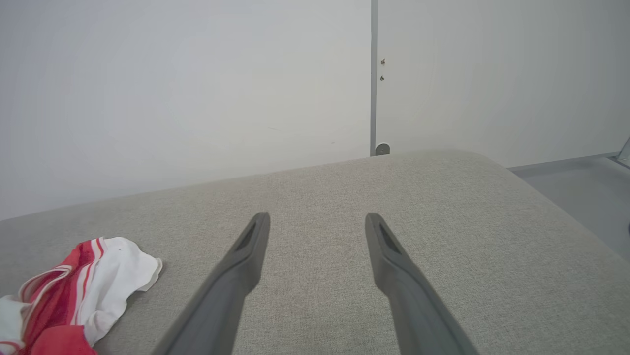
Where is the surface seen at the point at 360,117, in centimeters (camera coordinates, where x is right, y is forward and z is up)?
(11.4, 61.7, 14.7)

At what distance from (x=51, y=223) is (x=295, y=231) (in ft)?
1.45

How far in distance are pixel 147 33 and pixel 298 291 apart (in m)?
0.54

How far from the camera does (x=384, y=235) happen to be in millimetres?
91

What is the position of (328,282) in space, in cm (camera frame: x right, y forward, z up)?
(1.3, 24.6, -10.7)

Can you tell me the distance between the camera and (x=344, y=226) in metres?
0.30

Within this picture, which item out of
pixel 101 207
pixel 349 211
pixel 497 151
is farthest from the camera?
pixel 497 151

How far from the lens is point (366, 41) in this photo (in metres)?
0.53

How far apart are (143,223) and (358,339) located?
0.34 metres

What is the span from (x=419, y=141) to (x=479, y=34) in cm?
30.6

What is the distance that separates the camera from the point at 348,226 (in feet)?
1.00

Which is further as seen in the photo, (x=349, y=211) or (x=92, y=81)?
(x=92, y=81)

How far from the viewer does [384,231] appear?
0.09 meters

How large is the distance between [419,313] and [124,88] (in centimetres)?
65.3

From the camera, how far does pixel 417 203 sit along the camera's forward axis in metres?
0.33

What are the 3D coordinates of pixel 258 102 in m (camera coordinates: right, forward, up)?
(-0.129, 0.565, 0.169)

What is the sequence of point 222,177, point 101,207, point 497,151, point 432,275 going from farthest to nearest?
1. point 497,151
2. point 222,177
3. point 101,207
4. point 432,275

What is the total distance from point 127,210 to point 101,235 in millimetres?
62

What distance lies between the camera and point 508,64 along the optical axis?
2.164 ft

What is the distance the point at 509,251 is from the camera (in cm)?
25.8

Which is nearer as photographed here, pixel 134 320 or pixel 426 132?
pixel 134 320

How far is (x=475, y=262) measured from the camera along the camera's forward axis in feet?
0.82

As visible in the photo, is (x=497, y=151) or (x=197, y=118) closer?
(x=197, y=118)
